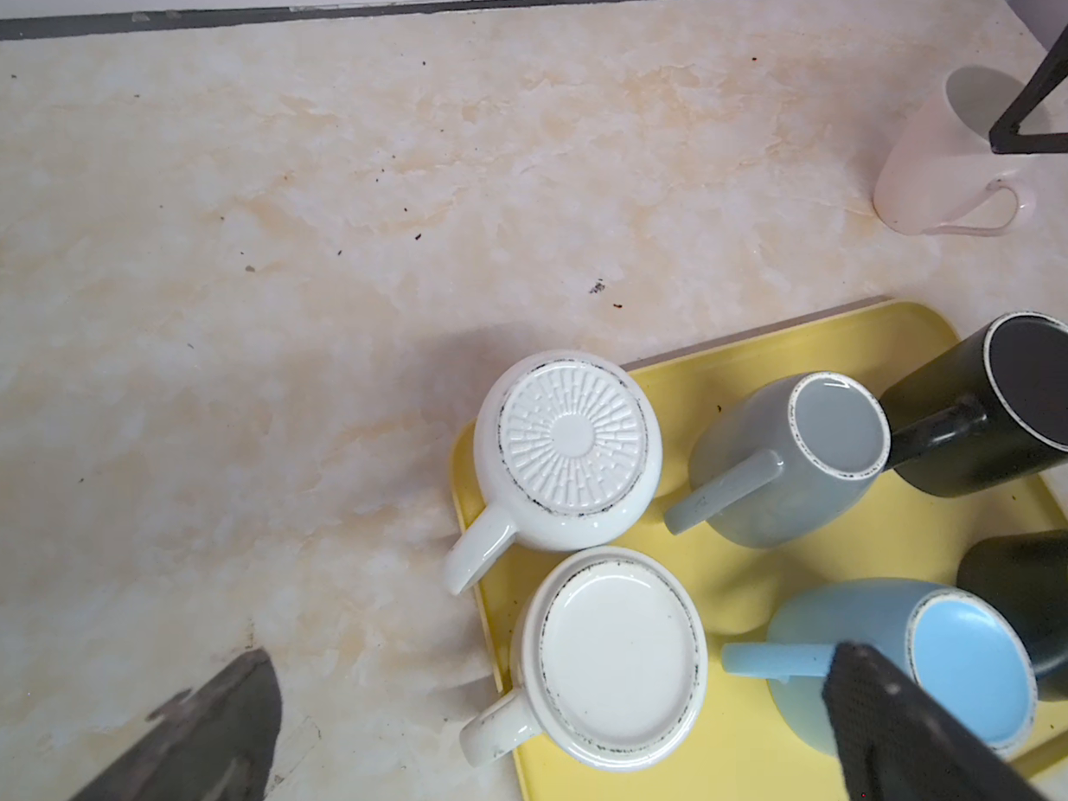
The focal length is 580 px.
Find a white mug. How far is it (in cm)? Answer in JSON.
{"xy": [608, 656], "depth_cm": 24.8}
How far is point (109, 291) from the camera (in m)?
0.373
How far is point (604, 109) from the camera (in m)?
0.496
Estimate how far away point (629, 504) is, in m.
0.270
